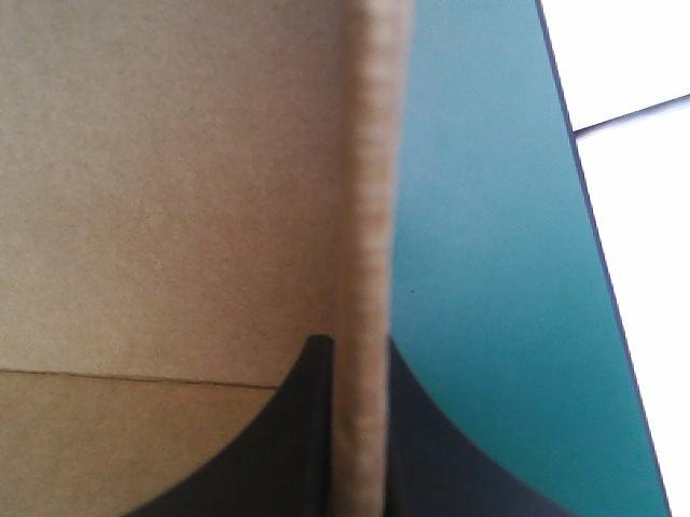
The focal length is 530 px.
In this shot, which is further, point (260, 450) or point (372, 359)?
point (372, 359)

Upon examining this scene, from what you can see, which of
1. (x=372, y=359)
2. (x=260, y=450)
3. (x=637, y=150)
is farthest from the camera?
(x=637, y=150)

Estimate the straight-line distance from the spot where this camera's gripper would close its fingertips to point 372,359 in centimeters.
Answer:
1.9

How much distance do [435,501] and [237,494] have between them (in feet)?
0.075

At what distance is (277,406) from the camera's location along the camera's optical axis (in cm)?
8.7

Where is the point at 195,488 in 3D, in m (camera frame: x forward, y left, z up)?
(0.064, 0.018, -0.030)

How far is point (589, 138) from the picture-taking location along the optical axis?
0.207m

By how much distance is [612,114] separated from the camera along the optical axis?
8.13 inches

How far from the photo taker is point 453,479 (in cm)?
6.8

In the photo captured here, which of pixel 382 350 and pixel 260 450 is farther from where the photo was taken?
pixel 382 350

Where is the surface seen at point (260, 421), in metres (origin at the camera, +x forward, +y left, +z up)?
(0.083, 0.013, -0.029)

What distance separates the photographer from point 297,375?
0.320 ft

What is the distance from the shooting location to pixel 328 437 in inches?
3.42

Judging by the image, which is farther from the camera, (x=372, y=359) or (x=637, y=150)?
(x=637, y=150)

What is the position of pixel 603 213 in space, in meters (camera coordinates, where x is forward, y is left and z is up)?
(0.213, -0.103, 0.008)

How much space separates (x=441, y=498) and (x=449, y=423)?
0.070ft

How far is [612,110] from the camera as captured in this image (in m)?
0.206

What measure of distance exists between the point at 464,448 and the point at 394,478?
1.3cm

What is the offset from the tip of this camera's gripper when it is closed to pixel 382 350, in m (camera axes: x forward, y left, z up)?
(-0.012, -0.007, 0.008)

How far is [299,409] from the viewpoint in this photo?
8.6 centimetres

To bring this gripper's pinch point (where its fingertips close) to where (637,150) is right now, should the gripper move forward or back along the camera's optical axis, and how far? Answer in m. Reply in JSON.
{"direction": "forward", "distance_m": 0.088}

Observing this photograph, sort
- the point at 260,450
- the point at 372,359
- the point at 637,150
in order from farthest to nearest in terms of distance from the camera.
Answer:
1. the point at 637,150
2. the point at 372,359
3. the point at 260,450

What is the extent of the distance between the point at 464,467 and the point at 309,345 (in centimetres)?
4.7

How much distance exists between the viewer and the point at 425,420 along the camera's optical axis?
0.275 feet

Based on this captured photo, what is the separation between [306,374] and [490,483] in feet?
0.131

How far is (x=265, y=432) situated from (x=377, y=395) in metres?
0.022
